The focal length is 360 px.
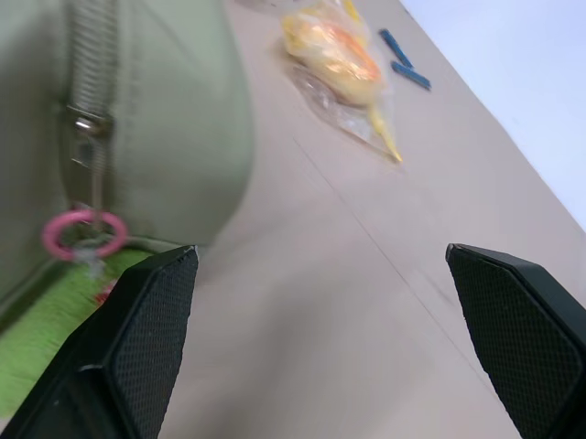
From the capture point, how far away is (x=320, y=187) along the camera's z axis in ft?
0.980

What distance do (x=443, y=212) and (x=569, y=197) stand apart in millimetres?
323

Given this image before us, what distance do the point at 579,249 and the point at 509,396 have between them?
579 millimetres

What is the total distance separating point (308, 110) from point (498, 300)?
28.0 centimetres

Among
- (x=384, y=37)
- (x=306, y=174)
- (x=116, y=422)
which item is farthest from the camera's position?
(x=384, y=37)

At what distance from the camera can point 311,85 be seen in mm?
335

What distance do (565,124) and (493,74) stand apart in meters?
0.122

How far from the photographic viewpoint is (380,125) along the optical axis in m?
0.374

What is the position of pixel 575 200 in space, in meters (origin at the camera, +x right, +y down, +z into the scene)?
(0.438, -0.029, 0.544)

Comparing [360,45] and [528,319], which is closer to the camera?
[528,319]

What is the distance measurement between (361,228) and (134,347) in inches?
10.00

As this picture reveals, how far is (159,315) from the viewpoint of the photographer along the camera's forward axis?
0.074 metres

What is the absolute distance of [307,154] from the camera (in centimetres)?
30.7

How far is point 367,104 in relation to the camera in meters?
0.363

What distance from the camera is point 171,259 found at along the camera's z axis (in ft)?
0.275

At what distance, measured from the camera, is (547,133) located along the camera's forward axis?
0.525 m

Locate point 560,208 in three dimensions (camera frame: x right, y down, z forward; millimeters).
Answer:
(414, -17, 541)

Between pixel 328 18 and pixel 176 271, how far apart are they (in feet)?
1.006

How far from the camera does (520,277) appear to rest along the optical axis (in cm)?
7.2

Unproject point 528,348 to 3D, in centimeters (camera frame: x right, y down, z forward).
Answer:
(4.6, 2.5, 6.8)

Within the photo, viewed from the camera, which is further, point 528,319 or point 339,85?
point 339,85

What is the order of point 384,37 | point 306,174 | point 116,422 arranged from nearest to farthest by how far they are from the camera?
point 116,422, point 306,174, point 384,37

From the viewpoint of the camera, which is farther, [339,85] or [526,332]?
[339,85]
